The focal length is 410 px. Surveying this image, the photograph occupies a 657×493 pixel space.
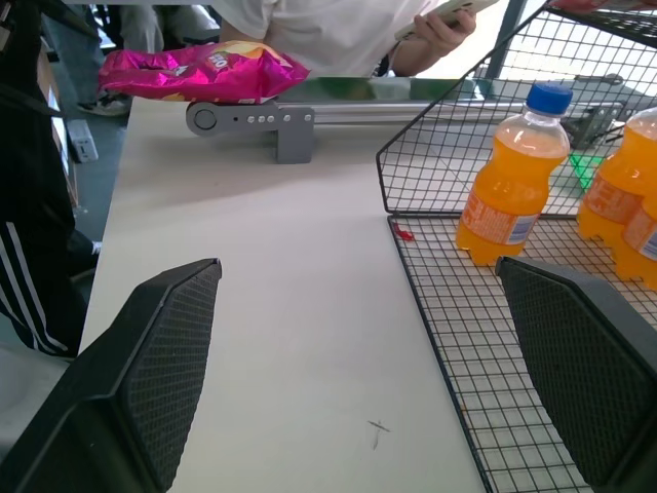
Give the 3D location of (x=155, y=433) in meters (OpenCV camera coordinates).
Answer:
(-0.027, 0.030, 0.064)

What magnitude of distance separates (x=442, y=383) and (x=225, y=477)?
151 millimetres

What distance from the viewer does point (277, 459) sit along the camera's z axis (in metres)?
0.231

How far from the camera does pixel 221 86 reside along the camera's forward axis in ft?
1.315

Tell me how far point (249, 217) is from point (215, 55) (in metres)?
0.166

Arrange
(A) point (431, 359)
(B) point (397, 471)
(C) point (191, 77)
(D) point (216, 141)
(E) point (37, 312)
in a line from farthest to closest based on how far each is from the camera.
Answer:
(E) point (37, 312), (D) point (216, 141), (C) point (191, 77), (A) point (431, 359), (B) point (397, 471)

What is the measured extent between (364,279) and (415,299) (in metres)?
0.045

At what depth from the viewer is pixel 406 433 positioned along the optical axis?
0.819ft

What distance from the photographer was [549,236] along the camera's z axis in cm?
42.1

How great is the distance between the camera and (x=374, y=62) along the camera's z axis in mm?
878

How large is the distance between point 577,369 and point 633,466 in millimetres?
16

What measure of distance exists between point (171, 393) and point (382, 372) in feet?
0.755

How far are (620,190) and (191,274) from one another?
16.88 inches

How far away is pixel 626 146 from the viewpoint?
37.4cm

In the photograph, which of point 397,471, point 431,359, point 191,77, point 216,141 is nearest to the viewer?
point 397,471

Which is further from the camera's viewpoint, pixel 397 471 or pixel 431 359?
pixel 431 359

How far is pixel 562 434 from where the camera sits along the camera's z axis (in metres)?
0.075

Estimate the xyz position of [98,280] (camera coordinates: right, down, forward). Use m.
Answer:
(-0.185, 0.029, 0.326)

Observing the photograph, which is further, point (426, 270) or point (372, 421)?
point (426, 270)

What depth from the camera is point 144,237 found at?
14.55 inches

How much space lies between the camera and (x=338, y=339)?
299 millimetres

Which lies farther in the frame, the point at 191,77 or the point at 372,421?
the point at 191,77

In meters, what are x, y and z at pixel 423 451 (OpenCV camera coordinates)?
(0.059, 0.124, 0.242)
